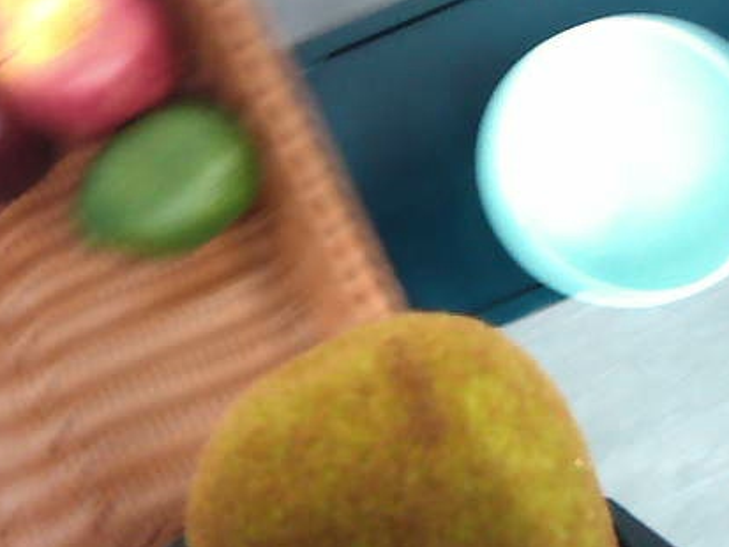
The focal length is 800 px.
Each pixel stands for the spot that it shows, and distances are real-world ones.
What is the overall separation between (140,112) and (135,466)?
0.160m

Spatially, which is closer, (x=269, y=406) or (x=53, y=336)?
(x=269, y=406)

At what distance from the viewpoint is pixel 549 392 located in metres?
0.094

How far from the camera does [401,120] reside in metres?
0.397

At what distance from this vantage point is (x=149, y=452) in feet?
1.233

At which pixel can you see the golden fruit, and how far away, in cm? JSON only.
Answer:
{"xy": [403, 537], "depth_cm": 8.4}

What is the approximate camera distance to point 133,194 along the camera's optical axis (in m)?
0.340

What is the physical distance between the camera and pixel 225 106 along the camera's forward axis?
0.364m

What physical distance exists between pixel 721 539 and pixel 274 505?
34.0 cm

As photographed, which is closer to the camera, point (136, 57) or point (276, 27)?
point (136, 57)

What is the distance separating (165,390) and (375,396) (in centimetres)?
30.7

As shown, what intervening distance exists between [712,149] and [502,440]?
1.025 feet

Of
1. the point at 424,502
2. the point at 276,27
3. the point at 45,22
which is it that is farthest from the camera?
the point at 276,27

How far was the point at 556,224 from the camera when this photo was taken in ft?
1.235

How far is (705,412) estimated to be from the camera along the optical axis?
1.212 ft

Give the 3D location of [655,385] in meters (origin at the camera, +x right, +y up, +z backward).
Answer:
(0.140, -0.054, -0.373)

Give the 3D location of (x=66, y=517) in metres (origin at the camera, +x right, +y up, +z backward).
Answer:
(-0.133, -0.109, -0.362)

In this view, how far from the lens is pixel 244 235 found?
1.258 feet
